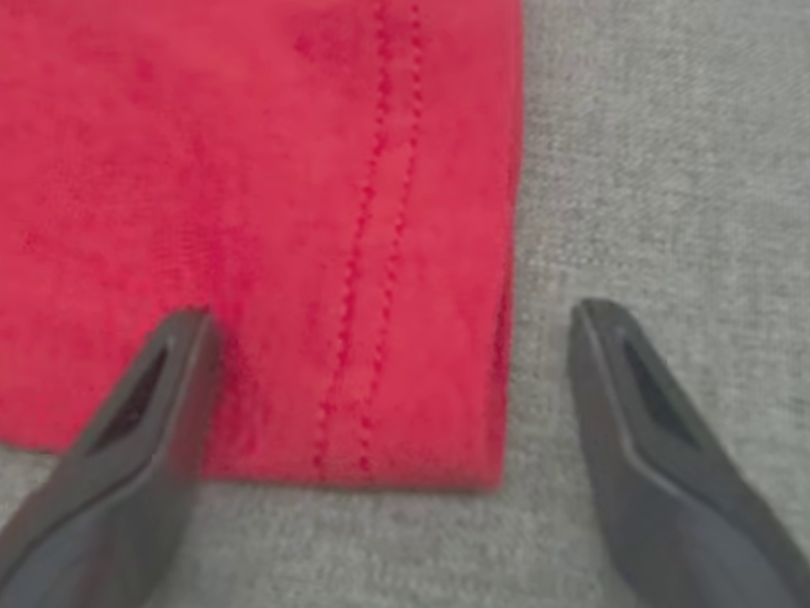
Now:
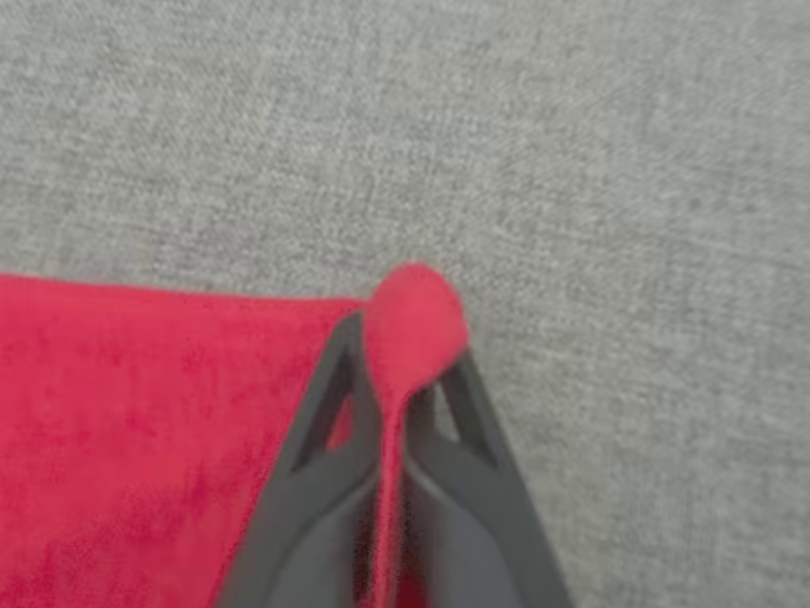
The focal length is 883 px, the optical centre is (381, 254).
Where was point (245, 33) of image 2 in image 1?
out of view
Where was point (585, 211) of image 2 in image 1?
out of view
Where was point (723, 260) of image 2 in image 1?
out of view
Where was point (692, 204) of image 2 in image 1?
out of view
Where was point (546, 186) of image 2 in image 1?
out of view
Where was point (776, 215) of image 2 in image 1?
out of view
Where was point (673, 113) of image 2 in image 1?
out of view
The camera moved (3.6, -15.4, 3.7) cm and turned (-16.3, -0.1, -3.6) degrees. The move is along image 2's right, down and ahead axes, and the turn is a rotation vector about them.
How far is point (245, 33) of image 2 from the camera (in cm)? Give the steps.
In image 1: out of view, so can't triangulate
Depth by eye ≈ 12.8 cm
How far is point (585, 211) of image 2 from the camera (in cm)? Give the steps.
In image 1: out of view, so can't triangulate
Depth by eye ≈ 11.4 cm
